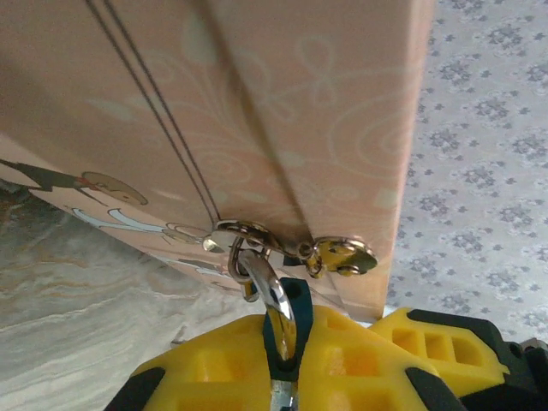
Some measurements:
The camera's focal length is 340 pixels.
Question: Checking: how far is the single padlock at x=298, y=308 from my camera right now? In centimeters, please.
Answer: 8.1

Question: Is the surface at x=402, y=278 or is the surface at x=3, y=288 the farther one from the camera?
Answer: surface at x=402, y=278

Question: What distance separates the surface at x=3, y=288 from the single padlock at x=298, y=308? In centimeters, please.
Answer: 8.4

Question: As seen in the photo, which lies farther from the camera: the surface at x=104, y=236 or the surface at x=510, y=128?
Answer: surface at x=510, y=128

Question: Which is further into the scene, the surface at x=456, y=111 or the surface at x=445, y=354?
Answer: surface at x=456, y=111

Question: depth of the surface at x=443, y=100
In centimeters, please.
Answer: 58.8

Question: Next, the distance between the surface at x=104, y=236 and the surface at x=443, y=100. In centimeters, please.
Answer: 61.7

